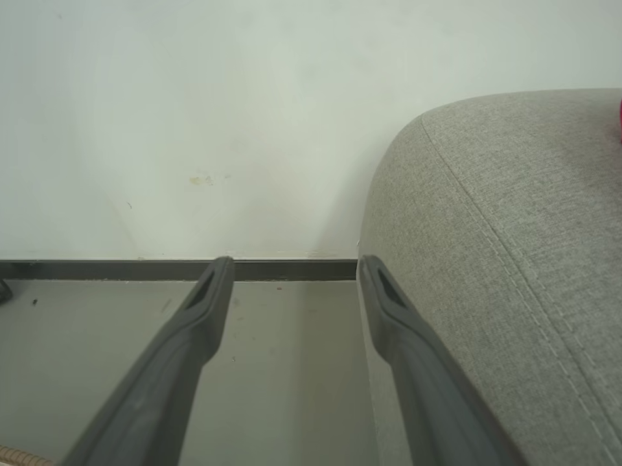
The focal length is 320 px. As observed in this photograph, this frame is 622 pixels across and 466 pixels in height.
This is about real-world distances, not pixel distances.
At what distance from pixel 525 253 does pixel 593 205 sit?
0.040 metres

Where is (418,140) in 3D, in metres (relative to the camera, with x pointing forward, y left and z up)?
(0.279, -0.091, 0.079)

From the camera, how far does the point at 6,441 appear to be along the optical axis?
0.376m

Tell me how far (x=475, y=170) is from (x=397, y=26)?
8.70 inches

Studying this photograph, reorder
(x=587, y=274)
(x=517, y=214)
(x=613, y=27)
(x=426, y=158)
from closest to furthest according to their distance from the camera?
(x=587, y=274), (x=517, y=214), (x=426, y=158), (x=613, y=27)

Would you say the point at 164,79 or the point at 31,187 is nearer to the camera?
the point at 164,79

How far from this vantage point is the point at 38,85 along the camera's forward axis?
1.315 feet

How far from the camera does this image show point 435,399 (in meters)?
0.062

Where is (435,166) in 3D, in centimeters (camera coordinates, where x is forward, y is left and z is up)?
(23.6, -9.0, 4.9)

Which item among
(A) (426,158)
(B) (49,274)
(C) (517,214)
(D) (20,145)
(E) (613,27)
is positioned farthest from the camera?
(B) (49,274)

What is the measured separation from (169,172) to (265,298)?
0.254 m

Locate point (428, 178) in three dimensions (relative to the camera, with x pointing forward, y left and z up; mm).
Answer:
(233, -84, 39)

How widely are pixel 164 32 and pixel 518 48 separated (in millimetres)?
378

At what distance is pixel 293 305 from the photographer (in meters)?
0.540

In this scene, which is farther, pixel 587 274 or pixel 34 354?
pixel 34 354

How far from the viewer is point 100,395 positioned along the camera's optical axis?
0.429 metres

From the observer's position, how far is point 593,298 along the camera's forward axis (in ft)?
0.376

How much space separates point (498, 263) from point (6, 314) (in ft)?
2.555

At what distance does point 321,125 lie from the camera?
0.411 meters

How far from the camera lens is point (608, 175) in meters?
0.157

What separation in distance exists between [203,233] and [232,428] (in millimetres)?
299

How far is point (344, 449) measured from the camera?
36.5 centimetres

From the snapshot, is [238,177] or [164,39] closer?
[164,39]
